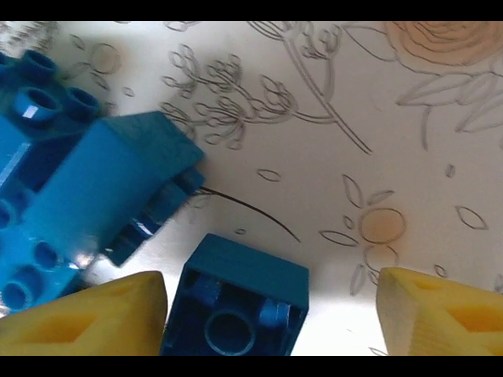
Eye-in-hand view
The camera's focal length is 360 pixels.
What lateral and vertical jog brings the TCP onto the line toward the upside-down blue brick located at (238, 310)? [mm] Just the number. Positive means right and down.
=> [-9, 3]
